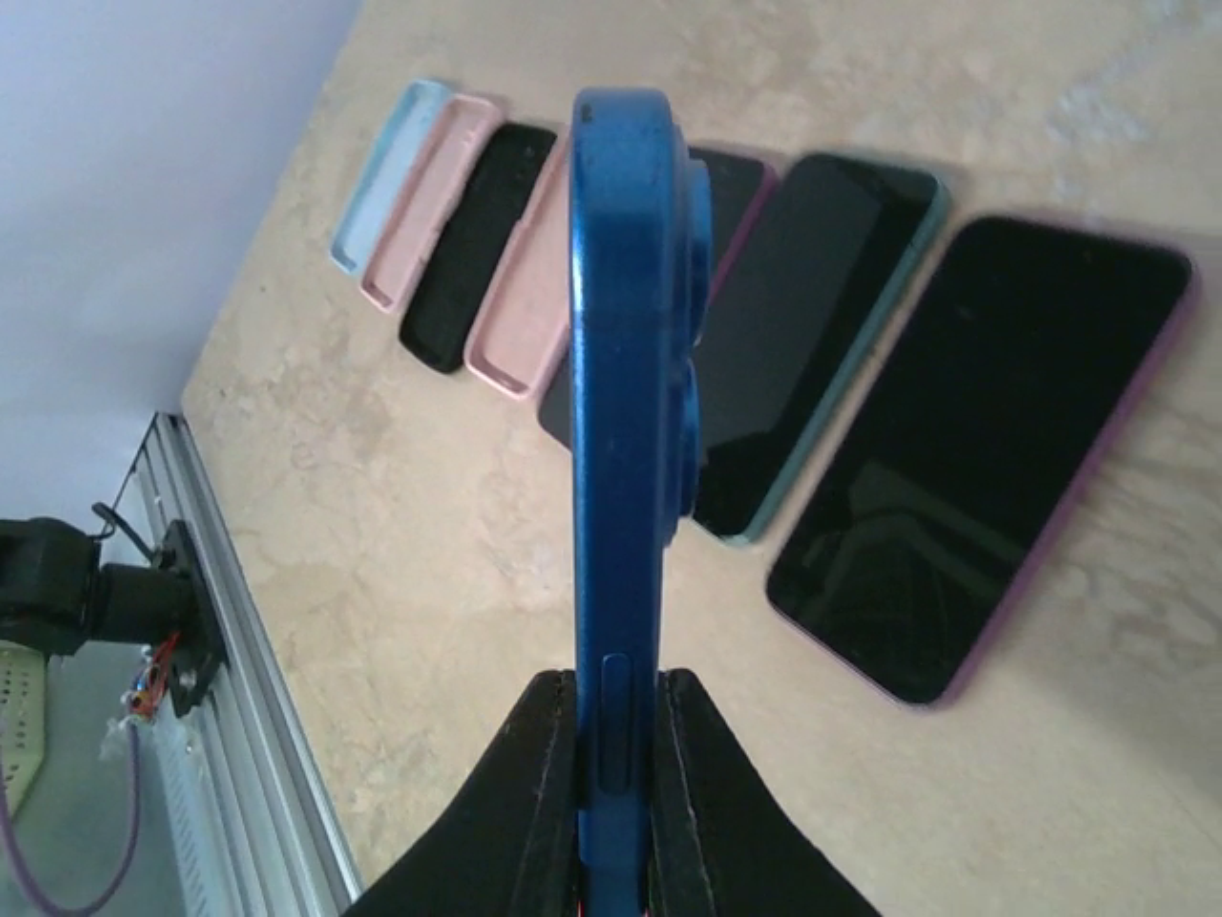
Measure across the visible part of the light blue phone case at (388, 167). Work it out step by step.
Actual size: about 15.6 cm
Edges: (340, 264), (432, 80)
Size in pixels = sqrt((432 - 340)^2 + (264 - 80)^2) = 206 px
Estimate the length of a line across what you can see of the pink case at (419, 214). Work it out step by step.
Actual size: about 15.6 cm
Edges: (373, 303), (481, 99)
Size in pixels = sqrt((481 - 373)^2 + (303 - 99)^2) = 231 px
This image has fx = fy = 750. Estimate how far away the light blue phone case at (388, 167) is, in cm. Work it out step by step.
Distance from the camera = focal length * actual size / size in pixels = 750 * 15.6 / 206 = 56.8 cm
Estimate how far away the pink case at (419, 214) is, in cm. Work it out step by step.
Distance from the camera = focal length * actual size / size in pixels = 750 * 15.6 / 231 = 50.6 cm
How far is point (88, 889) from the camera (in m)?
0.623
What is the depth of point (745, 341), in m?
0.288
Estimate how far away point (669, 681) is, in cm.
8.6
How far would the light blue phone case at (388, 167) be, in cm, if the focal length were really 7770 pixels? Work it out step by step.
Distance from the camera = focal length * actual size / size in pixels = 7770 * 15.6 / 206 = 588.4 cm
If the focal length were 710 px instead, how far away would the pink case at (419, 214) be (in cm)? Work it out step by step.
Distance from the camera = focal length * actual size / size in pixels = 710 * 15.6 / 231 = 47.9 cm
